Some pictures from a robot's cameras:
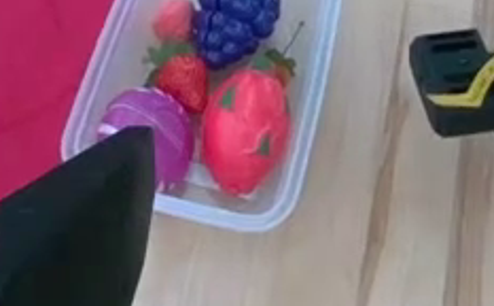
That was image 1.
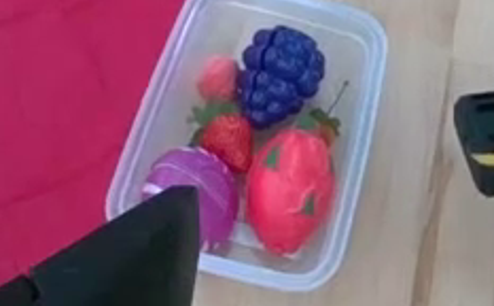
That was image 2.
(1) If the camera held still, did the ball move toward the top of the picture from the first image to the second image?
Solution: no
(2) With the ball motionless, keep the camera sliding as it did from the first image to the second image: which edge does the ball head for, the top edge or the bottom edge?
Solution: the bottom edge
